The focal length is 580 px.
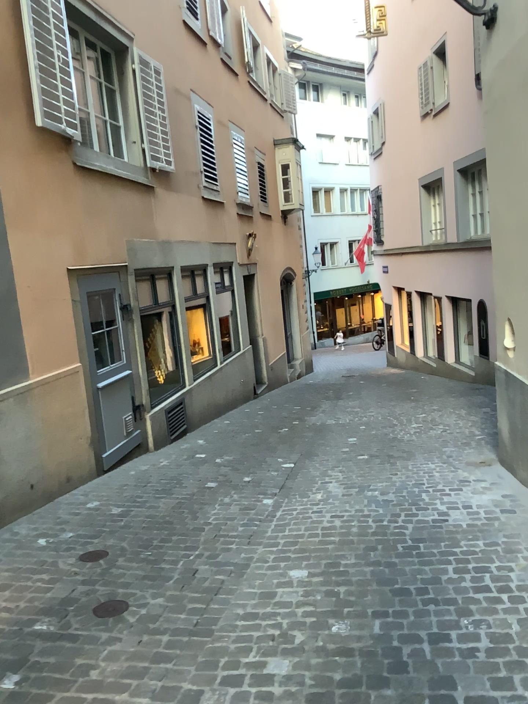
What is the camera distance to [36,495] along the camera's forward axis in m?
4.60

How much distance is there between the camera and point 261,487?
497 centimetres

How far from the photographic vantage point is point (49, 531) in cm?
412

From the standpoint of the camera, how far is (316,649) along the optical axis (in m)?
2.44

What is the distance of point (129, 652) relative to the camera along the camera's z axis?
8.37ft

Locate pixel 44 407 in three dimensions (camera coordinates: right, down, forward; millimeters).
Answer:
(-1782, 511, 4754)

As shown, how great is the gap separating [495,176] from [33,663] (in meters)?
4.28

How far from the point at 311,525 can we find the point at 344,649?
1.54 meters

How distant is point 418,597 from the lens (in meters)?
2.79

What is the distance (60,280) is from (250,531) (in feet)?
8.59

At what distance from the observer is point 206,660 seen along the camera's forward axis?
8.00ft

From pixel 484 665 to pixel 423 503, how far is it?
6.39 ft

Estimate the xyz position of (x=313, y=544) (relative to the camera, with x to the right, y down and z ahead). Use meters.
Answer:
(0.31, 1.23, 3.60)

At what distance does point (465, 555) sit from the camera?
3201 millimetres

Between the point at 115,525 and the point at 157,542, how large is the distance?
1.60ft

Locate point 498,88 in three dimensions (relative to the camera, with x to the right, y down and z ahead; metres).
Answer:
(1.66, -1.81, 4.12)

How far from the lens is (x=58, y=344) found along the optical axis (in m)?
4.92
